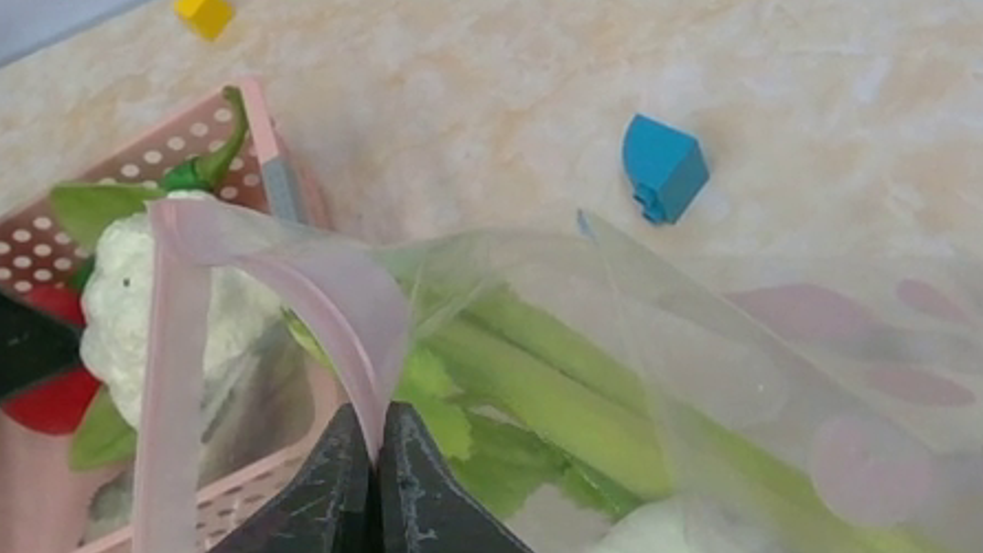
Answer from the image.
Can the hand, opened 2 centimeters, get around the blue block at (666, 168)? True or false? false
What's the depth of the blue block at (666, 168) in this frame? Looks like 404 millimeters.
